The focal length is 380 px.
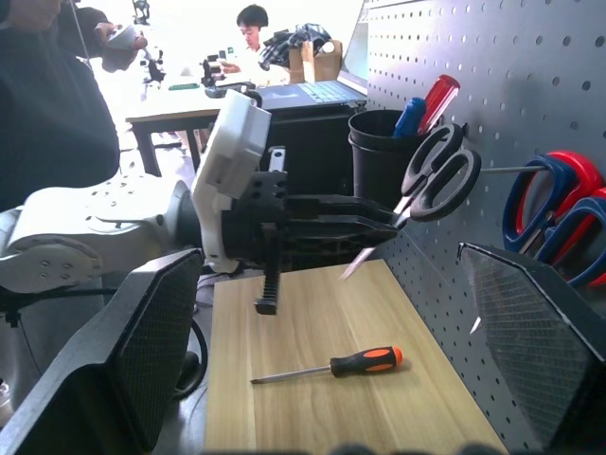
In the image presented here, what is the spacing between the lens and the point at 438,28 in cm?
39.1

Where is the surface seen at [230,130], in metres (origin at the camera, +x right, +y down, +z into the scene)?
(-0.033, -0.048, 0.181)

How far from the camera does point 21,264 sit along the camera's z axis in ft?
0.783

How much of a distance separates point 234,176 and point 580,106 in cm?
22.0

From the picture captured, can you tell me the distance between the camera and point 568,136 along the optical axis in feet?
0.794

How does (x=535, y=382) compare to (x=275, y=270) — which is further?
(x=275, y=270)

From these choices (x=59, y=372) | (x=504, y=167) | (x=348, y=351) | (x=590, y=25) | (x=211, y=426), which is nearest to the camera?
(x=59, y=372)

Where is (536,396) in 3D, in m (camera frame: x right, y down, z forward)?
(0.047, 0.033, 0.072)

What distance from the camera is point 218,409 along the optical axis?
0.402m

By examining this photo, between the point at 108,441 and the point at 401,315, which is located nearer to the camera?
the point at 108,441

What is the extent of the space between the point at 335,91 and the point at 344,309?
572 millimetres

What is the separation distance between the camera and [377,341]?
1.551 ft

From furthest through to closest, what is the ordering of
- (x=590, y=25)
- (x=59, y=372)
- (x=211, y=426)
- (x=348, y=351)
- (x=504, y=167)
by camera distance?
(x=348, y=351), (x=211, y=426), (x=504, y=167), (x=590, y=25), (x=59, y=372)

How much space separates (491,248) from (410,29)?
17.67 inches

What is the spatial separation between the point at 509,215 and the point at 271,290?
0.581ft

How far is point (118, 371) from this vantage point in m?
0.060

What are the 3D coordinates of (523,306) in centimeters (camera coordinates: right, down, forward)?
(4.6, 1.6, 7.7)

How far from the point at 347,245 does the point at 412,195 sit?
0.068 metres

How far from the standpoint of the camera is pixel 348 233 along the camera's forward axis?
24.2cm

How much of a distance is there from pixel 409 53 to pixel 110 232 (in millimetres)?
412

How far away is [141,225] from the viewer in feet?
0.778

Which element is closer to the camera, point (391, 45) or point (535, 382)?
point (535, 382)

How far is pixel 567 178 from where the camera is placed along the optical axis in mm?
223
